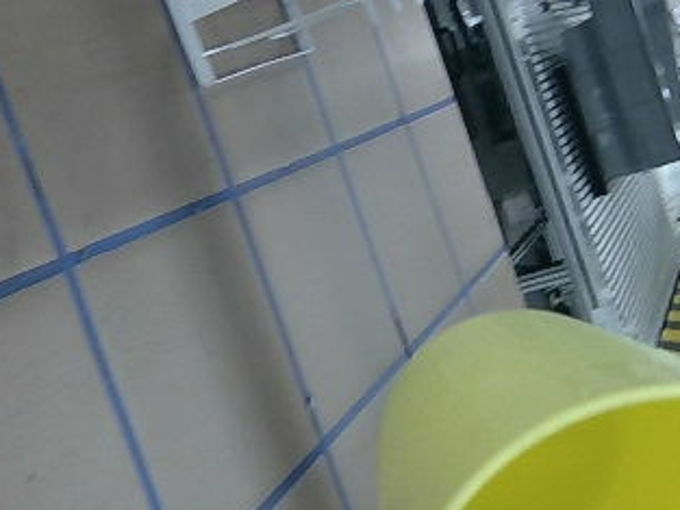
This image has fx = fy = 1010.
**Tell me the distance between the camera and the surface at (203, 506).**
~0.734 m

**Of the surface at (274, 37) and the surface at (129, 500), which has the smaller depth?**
The surface at (129, 500)

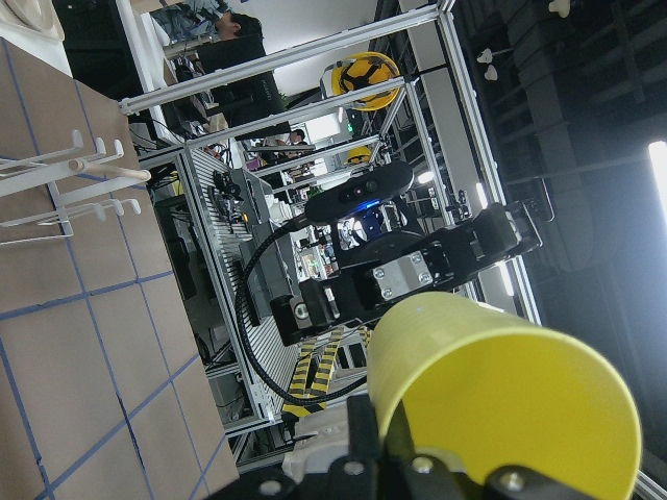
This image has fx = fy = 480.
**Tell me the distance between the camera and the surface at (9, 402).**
~0.620 m

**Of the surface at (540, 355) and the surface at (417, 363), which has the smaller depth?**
The surface at (417, 363)

